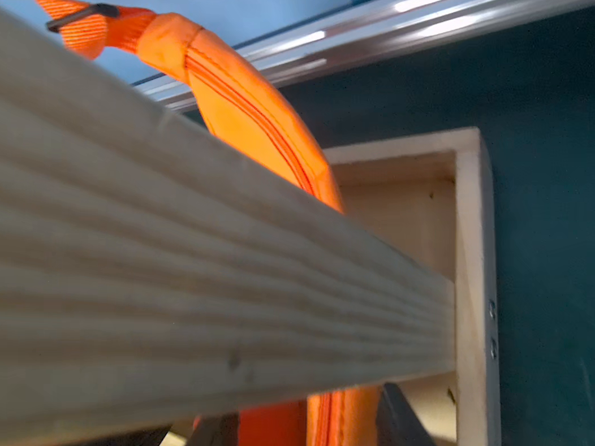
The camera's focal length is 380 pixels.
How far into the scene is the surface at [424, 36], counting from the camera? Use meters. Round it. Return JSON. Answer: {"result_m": 0.29}
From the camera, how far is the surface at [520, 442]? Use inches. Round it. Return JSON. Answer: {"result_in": 9}
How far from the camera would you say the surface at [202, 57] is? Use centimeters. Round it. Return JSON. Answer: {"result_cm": 20}
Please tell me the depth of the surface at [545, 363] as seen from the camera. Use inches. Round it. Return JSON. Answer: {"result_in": 9}
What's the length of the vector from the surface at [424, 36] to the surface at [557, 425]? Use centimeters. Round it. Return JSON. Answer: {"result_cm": 26}
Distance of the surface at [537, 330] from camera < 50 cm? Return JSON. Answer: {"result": true}
